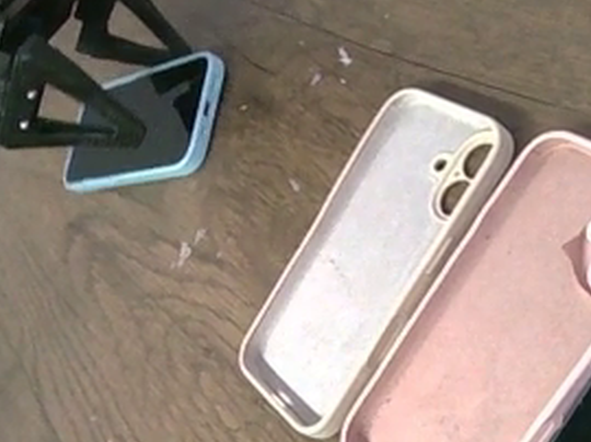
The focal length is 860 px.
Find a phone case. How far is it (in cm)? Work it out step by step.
Pixel: (430, 156)
Endpoints: (272, 403), (464, 108)
Span in the image = sqrt((464 - 272)^2 + (403 - 108)^2) = 352 px
Physical span: about 15.4 cm
Distance = focal length * physical span / span in the image = 860 * 15.4 / 352 = 37.6 cm
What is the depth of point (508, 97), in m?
0.35
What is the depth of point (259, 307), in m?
0.43
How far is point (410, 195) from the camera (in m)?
0.37
